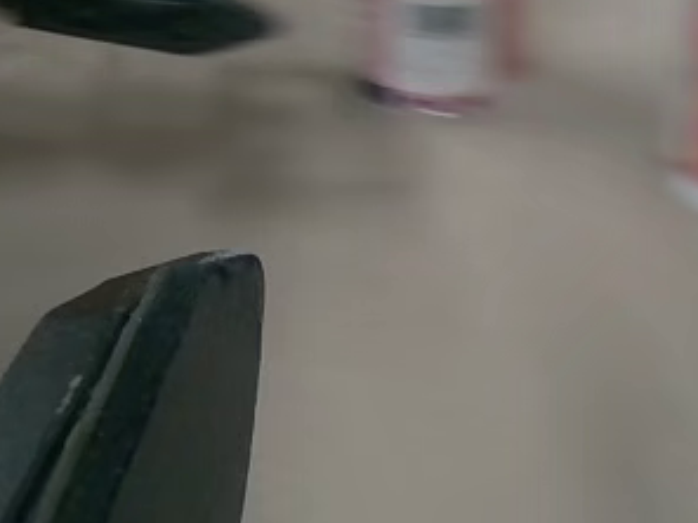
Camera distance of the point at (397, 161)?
0.34 metres.

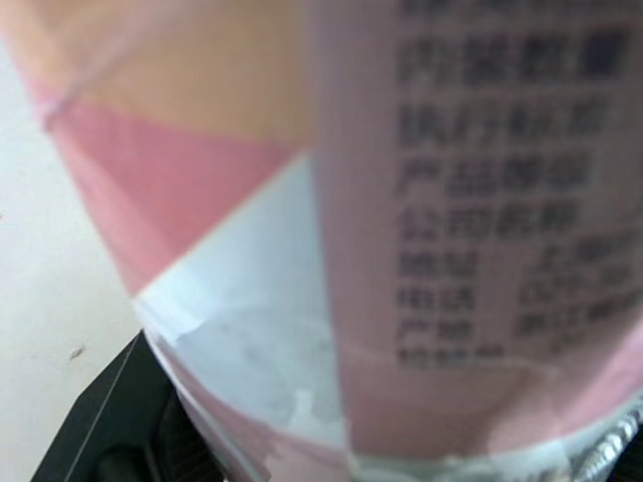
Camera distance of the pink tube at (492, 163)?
0.04 metres.

